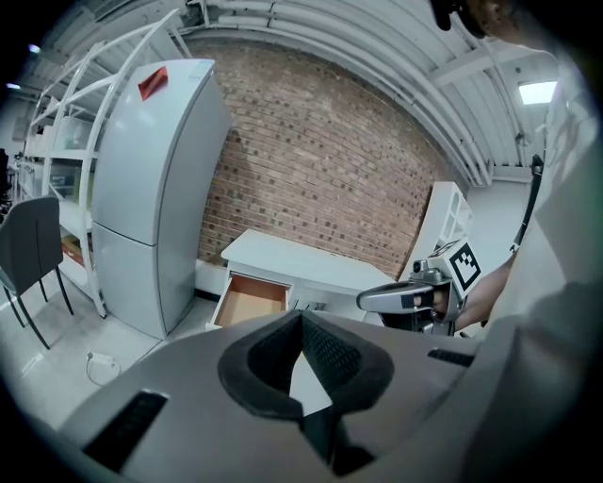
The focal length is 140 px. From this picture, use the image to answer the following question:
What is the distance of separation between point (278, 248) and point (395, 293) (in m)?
0.784

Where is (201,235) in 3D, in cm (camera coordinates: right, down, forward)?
(-83.0, -6.1, 105.9)

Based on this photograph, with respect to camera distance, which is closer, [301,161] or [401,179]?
[301,161]

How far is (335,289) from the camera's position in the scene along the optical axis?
0.675 m

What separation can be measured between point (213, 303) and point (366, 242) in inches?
62.47

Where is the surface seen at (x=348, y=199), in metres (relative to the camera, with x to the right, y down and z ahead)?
(0.428, -0.388, 1.220)

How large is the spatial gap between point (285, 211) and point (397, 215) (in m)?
1.189

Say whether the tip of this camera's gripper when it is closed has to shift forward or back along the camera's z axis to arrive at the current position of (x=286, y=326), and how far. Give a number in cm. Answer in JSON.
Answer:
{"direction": "back", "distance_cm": 2.7}

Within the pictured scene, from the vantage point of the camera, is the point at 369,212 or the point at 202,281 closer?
the point at 202,281

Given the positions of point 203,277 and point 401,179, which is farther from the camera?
point 401,179

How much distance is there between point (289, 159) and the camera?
104.3cm

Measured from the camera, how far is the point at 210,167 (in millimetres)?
822

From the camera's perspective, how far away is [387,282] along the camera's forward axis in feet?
3.218

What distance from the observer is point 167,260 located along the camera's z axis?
60.9 cm

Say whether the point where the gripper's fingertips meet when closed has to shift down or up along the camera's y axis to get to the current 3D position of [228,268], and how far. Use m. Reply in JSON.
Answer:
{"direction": "down", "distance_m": 0.065}

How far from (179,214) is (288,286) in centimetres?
71.1

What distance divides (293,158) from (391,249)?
54.78 inches

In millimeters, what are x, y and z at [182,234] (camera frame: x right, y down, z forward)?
(-714, -50, 723)

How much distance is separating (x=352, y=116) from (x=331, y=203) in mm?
873

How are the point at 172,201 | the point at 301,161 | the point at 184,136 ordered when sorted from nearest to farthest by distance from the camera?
1. the point at 184,136
2. the point at 172,201
3. the point at 301,161

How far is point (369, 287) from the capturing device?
76.9 centimetres

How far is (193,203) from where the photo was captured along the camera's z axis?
0.765 metres

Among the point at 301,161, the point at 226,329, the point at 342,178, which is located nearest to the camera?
the point at 226,329

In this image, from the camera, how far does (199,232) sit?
3.193 feet

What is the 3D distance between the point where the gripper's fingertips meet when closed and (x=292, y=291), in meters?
0.622

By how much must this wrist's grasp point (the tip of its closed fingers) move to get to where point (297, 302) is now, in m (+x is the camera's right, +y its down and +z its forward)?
(-0.039, 0.524, 1.213)

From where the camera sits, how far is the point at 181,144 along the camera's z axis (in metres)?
0.446
